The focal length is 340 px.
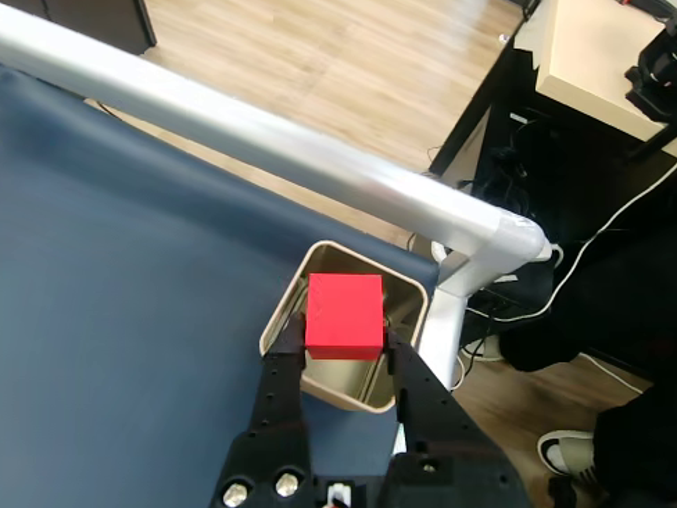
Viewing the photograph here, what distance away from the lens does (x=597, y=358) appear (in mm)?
1098

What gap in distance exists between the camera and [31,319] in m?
0.232

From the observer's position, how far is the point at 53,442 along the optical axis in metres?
0.211

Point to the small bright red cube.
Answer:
(343, 314)

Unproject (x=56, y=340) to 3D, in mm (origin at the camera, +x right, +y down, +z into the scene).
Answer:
(-182, 56, 230)

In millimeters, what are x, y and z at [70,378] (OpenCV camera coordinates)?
(-169, 79, 224)

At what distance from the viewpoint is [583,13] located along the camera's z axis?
1.682 feet

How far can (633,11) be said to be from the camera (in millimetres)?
553

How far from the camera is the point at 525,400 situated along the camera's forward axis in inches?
39.27

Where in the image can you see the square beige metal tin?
[398, 303]

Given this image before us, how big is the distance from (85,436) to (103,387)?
0.028 m

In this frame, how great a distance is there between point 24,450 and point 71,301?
8.9 cm

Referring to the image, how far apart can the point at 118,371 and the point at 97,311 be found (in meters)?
0.044

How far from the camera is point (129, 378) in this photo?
0.751 ft

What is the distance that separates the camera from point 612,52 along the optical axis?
1.574 feet

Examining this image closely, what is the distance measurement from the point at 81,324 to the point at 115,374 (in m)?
0.042
